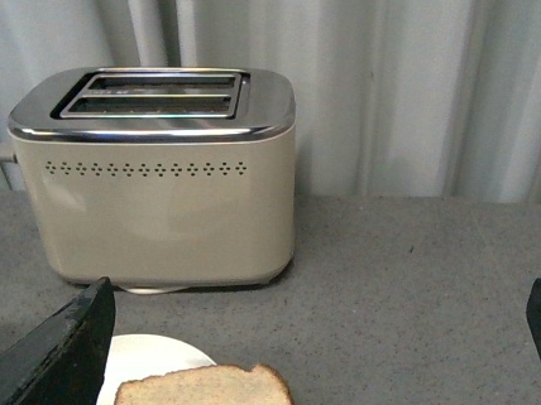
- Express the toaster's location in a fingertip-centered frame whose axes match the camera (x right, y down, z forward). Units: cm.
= [-10.0, -3.0, 31.6]
